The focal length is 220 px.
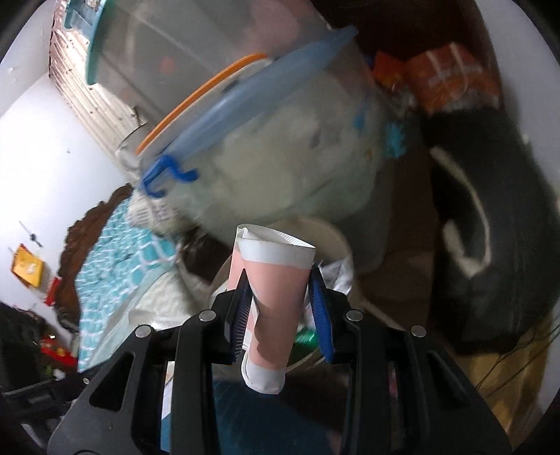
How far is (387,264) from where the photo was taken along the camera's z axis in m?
0.384

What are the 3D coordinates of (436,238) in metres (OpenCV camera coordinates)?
(0.314, 0.027, 0.350)

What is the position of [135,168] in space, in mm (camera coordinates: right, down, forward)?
(-292, -114, 357)

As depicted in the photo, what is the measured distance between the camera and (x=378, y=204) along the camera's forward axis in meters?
0.344

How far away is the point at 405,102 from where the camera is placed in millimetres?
612

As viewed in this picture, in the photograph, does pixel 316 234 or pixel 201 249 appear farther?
pixel 201 249

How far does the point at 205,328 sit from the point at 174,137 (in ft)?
0.779

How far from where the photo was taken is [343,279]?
0.201m

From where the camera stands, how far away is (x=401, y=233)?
0.405 m

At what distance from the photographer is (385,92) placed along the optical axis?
2.021 feet

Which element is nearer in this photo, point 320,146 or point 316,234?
point 320,146

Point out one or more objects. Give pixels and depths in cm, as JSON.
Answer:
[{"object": "pink paper cup", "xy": [277, 280], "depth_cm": 10.8}]

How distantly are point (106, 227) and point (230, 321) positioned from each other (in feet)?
7.545

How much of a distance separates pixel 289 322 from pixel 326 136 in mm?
186

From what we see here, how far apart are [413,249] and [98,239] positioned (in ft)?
7.869

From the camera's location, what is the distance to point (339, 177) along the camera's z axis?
247 millimetres

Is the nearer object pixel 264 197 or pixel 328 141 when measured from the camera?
pixel 328 141

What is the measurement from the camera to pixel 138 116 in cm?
32.7
